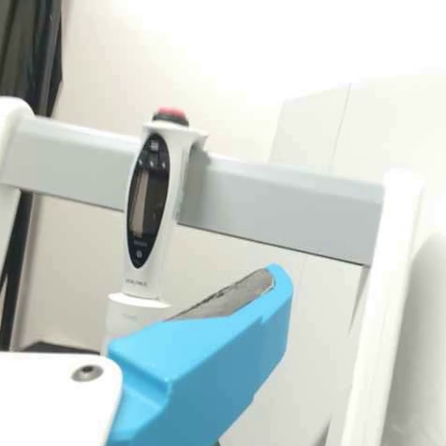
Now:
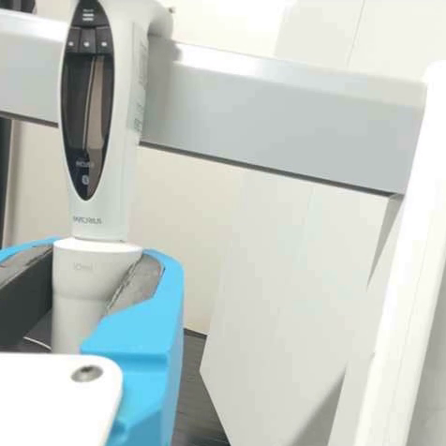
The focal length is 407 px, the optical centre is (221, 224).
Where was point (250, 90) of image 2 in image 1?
[259, 188]
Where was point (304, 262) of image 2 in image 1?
[301, 316]
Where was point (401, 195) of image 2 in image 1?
[369, 265]
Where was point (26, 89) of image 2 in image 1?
[97, 183]
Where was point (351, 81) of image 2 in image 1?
[331, 184]
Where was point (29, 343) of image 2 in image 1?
hidden
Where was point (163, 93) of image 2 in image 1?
[197, 188]
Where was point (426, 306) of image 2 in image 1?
[389, 348]
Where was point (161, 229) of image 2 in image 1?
[169, 282]
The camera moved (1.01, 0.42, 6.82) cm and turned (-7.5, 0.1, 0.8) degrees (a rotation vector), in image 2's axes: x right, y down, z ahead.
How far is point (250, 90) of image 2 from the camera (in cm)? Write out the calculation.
In image 1: (259, 188)
Lens distortion: small
With the camera's turn undone = (259, 188) rotated by (7.5, -0.1, -0.8) degrees = (258, 133)
Disparity in y = 133 - 90 = 43 px
Pixels from centre = 133 - 224 = -91 px
Depth = (focal length * move down - pixels from centre * move ahead) / disparity = (407 * 0.42 - (-91) * 6.82) / 43 = (170.94 - (-620.62)) / 43 = 791.56 / 43 = 18.4 cm
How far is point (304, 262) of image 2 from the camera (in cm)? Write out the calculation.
In image 1: (301, 316)
Lens distortion: small
With the camera's turn undone = (301, 316) rotated by (7.5, -0.1, -0.8) degrees = (300, 260)
Disparity in x = 300 - 304 = -4 px, too small to triangulate
Depth: about 32.9 cm
